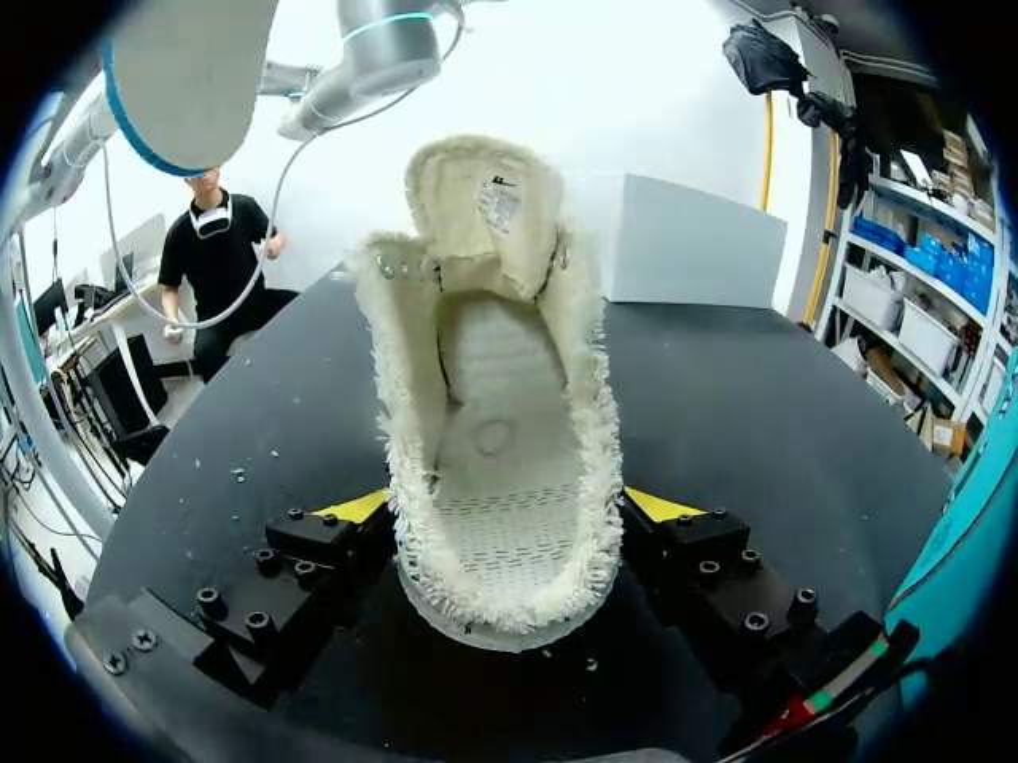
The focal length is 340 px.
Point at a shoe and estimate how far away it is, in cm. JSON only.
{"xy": [501, 479], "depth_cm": 13.0}
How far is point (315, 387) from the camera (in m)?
0.201
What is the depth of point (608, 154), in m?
1.286
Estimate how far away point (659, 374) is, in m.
0.225
